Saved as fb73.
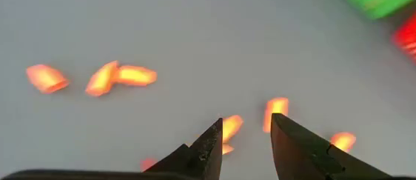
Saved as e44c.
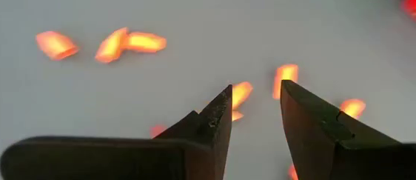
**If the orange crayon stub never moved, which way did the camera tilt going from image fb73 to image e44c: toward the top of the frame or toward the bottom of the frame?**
toward the bottom of the frame

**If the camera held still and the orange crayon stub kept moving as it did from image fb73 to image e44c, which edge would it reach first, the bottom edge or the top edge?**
the top edge

